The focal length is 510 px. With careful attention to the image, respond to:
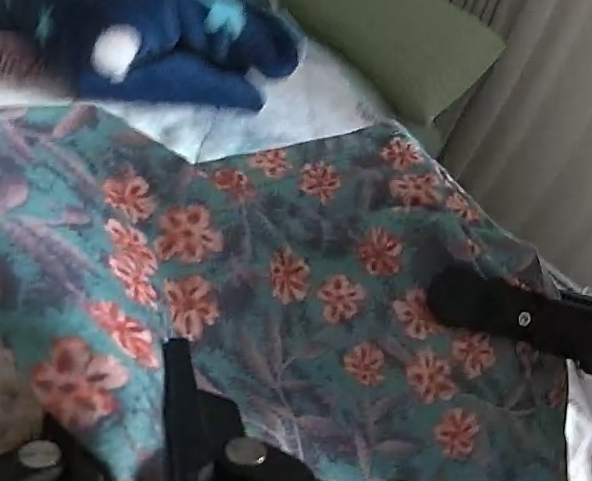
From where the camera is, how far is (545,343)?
17.5cm

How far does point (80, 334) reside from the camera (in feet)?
0.304

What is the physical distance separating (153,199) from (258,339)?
58mm

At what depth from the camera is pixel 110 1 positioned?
0.296m

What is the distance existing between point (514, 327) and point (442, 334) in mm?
29

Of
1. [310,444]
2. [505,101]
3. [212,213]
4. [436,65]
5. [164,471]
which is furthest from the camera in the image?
[505,101]

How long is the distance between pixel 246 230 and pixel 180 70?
20.9 cm

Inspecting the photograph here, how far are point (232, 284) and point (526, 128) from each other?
1.217 metres

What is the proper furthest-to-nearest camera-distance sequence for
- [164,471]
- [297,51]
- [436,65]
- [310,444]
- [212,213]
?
[436,65], [297,51], [212,213], [310,444], [164,471]

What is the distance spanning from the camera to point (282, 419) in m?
0.153

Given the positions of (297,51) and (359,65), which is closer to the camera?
(297,51)

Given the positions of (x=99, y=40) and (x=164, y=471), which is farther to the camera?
(x=99, y=40)

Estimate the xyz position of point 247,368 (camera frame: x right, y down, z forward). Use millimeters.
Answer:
(-14, 40, 160)

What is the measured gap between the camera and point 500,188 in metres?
1.269

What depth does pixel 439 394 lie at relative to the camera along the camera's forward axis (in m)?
0.181

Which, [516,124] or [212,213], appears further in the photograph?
[516,124]

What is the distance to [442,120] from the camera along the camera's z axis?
50.74 inches

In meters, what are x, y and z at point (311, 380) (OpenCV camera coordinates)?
(0.007, 0.047, 0.171)

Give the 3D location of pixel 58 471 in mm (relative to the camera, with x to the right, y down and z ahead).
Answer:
(-36, 38, 71)

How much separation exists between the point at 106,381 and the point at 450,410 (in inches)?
5.32

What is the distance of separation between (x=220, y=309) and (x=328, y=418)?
5.2cm

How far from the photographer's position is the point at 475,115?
1.248m

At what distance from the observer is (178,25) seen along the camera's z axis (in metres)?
0.327
